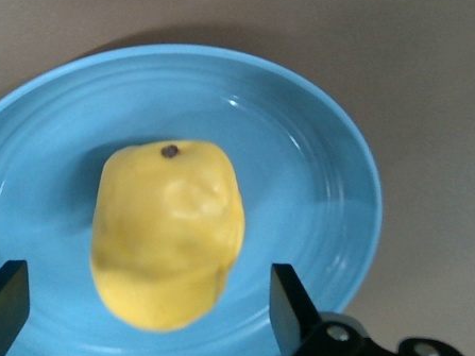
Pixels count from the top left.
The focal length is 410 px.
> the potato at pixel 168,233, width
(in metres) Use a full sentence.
The breadth of the potato at pixel 168,233 is about 0.057 m.
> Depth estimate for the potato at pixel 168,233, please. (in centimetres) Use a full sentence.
In this image, the depth of the potato at pixel 168,233 is roughly 14.1 cm.
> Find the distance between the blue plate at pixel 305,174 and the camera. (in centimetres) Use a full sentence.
The distance between the lens and the blue plate at pixel 305,174 is 19.4 cm.
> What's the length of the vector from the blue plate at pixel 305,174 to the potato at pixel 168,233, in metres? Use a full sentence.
The straight-line distance between the blue plate at pixel 305,174 and the potato at pixel 168,233 is 0.083 m.
